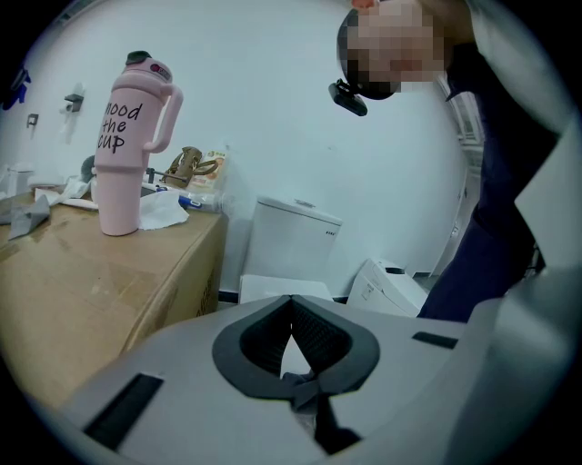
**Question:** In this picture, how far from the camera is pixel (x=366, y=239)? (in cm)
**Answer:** 86.9

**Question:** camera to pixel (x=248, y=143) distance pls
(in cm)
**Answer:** 53.3

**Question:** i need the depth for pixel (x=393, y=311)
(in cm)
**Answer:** 59.2

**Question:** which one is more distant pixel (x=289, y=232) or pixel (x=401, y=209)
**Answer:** pixel (x=401, y=209)

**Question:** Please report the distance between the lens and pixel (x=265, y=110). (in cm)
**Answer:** 49.9

